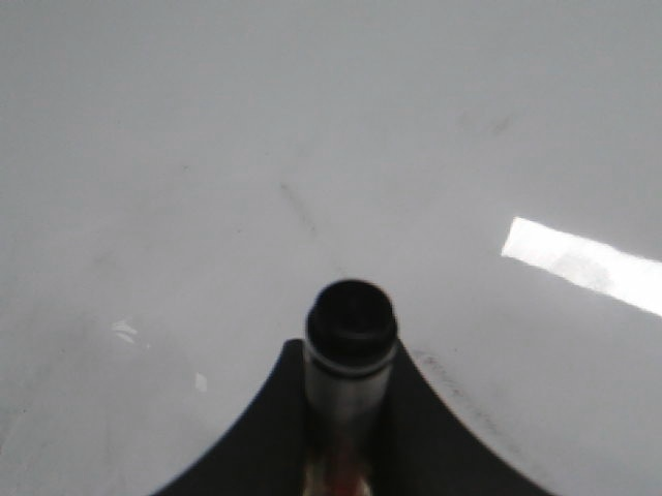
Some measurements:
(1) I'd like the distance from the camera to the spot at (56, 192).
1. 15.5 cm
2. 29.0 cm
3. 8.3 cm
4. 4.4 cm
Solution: 2. 29.0 cm
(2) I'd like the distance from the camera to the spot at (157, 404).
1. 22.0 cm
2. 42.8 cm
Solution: 1. 22.0 cm
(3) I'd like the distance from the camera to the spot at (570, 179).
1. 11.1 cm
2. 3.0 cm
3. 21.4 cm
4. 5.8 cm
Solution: 3. 21.4 cm
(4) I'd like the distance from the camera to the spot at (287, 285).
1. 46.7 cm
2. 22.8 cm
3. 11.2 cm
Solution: 2. 22.8 cm
